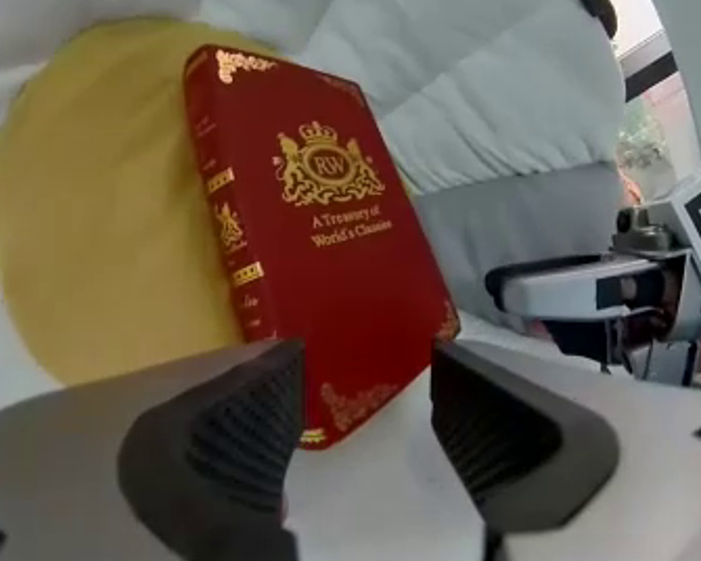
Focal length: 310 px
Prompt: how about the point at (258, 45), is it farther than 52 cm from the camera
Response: No.

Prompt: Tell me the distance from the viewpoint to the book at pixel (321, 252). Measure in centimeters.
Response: About 20.5 cm.

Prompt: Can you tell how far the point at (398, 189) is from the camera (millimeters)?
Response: About 275 mm.

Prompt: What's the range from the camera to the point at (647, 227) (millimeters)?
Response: About 185 mm.

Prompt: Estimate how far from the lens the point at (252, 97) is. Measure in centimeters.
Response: About 18.7 cm.

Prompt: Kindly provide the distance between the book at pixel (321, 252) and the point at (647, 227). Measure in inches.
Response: About 10.0 in.

